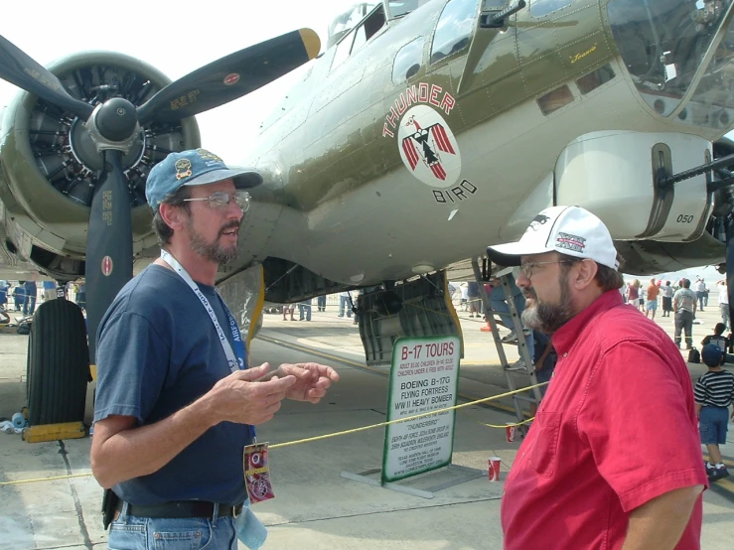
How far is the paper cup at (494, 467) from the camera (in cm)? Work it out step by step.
Endpoints: (494, 456), (494, 481)
Real size ≈ 20.4 cm
Apparent size = 481 - 456 = 25 px
Focal length ≈ 650 px
Depth = focal length × real size / apparent size = 650 × 20.4 / 25 = 530.4 cm
